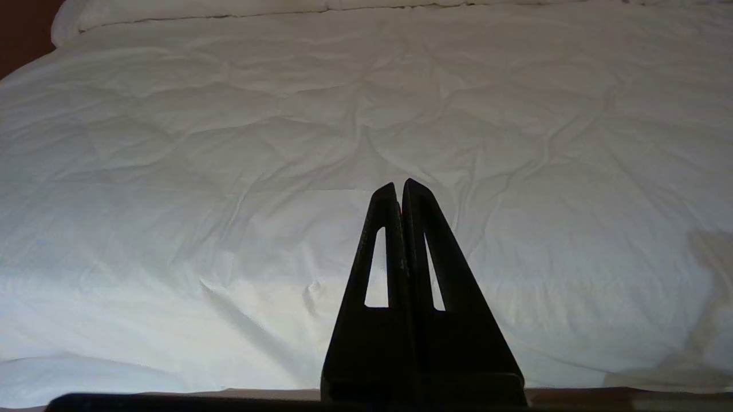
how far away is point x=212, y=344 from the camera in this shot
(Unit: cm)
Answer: Estimated at 47.3 centimetres.
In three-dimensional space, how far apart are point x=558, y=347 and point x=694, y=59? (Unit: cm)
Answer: Best guess: 73.2 centimetres.
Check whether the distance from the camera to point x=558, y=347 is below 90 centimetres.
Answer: yes
